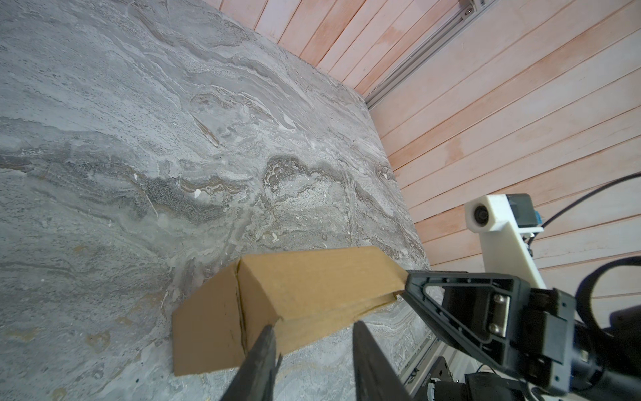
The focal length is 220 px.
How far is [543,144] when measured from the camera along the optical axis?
0.552 metres

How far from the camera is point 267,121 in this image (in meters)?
0.418

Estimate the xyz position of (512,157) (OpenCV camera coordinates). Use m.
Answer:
(0.524, -0.121, 0.593)

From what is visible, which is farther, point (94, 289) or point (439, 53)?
point (439, 53)

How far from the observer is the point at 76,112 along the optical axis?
0.229 meters

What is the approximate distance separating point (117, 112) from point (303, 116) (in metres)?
0.333

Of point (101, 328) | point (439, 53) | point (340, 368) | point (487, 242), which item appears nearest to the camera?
point (101, 328)

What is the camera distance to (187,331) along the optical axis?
18.5cm

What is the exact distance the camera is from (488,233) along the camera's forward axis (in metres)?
0.221

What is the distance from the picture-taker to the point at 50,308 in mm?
172

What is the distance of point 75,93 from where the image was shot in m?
0.235

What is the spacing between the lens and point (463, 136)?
0.665 metres

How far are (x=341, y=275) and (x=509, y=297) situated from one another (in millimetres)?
133

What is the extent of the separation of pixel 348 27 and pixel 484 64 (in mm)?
394

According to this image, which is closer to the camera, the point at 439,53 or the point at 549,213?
the point at 549,213

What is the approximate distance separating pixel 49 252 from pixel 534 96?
0.901 meters

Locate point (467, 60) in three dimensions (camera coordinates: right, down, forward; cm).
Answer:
(44.5, -39.4, 64.9)

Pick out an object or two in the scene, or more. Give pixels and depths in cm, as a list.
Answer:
- box (312, 288): 13.7 cm
